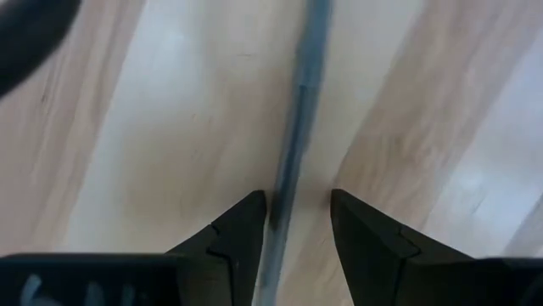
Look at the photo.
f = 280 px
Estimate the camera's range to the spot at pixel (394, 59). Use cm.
~9.5 centimeters.
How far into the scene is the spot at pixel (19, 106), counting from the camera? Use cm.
~8.8 centimeters.
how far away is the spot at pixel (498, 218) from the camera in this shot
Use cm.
~11.3 centimeters.
